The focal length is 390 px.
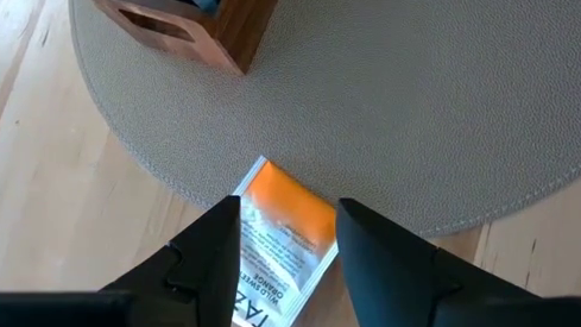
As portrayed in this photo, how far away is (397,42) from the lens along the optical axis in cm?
22.0

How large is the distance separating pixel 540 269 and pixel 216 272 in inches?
7.31

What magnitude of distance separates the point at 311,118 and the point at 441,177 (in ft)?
0.248

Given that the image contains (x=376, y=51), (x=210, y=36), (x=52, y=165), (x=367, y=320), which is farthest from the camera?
(x=52, y=165)

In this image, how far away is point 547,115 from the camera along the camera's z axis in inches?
8.03

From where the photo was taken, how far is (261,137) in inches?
8.85

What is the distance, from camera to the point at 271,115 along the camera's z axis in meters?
0.226

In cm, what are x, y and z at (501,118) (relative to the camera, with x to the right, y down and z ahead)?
(10.9, -2.4, 20.7)

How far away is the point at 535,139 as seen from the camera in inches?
8.00

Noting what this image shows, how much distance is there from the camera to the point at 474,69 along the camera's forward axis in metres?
0.212

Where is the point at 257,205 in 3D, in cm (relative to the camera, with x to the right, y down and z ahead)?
(-1.9, 2.3, 21.4)

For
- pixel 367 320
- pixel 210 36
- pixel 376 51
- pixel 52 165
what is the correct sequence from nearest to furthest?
pixel 367 320
pixel 210 36
pixel 376 51
pixel 52 165

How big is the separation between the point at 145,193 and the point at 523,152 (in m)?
0.210

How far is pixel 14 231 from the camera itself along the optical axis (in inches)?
9.52

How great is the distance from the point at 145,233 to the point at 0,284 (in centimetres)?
10.9

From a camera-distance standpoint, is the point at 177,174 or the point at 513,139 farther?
the point at 177,174

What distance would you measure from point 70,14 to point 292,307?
0.247 metres

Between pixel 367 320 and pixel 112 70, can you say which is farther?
pixel 112 70

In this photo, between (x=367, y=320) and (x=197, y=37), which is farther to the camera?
(x=197, y=37)

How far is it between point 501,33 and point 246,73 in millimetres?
142

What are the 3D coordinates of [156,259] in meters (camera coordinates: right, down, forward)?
(-0.024, 0.017, 0.067)

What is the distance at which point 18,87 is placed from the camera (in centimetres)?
25.7

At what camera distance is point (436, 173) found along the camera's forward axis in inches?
8.19
